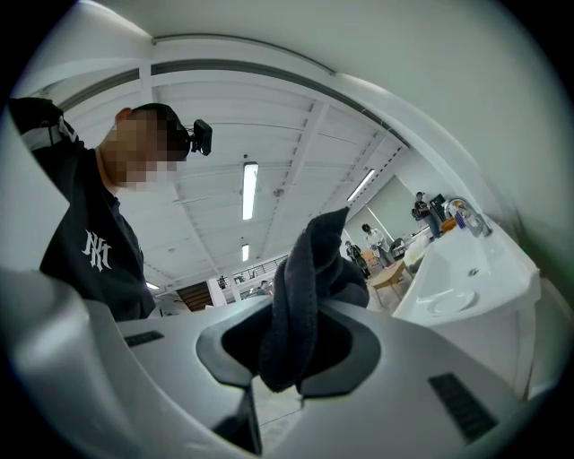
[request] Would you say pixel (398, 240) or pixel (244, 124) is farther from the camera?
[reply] pixel (398, 240)
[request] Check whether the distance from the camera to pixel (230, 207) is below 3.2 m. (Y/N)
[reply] Y
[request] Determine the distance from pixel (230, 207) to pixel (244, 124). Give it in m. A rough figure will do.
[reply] 1.6 m
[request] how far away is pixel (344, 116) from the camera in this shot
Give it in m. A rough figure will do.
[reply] 1.8 m
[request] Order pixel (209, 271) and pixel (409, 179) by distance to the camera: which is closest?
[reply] pixel (409, 179)
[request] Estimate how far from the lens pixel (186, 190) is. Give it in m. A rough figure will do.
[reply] 1.8 m
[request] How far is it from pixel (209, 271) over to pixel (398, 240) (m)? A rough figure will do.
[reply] 7.0 m
